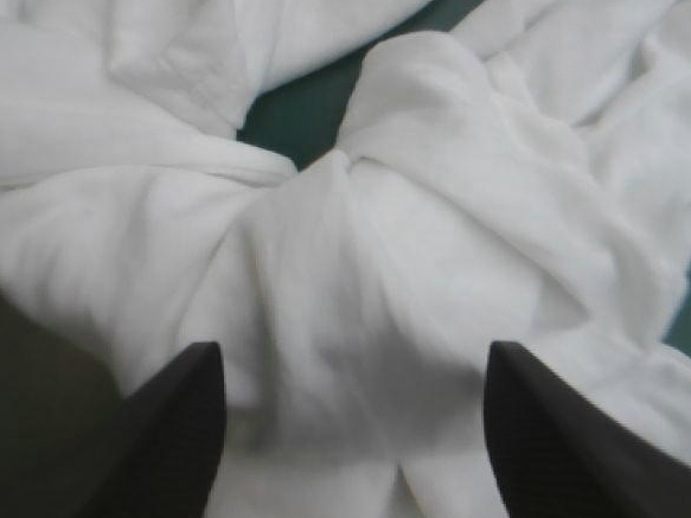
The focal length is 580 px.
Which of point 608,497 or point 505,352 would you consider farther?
point 505,352

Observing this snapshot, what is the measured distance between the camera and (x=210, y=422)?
11.0 cm

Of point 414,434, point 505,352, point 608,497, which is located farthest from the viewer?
point 414,434

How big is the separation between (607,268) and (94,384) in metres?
0.147

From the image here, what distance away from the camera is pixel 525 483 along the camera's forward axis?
99mm

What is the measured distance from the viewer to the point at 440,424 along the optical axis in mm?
152

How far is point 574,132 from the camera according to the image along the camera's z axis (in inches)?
6.44

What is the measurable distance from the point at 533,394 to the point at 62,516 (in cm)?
6.7

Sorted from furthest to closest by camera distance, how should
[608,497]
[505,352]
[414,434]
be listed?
1. [414,434]
2. [505,352]
3. [608,497]

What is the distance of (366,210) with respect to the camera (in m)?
0.135

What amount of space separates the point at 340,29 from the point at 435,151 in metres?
0.058

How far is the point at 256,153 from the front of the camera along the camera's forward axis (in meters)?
0.158

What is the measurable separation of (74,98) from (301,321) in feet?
0.257

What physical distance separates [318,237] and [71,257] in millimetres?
58

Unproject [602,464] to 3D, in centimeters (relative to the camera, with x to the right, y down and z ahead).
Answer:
(3.3, 2.6, 7.6)

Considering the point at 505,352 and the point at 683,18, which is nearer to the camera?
the point at 505,352

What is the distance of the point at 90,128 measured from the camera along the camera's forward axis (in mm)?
142

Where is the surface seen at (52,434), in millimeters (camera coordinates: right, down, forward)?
(-84, 50, 173)

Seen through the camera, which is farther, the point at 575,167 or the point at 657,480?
the point at 575,167

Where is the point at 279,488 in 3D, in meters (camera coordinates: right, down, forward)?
(-0.017, 0.061, 0.159)

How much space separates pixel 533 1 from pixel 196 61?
96 millimetres

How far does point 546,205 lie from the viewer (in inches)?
5.94

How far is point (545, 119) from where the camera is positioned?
0.530 feet
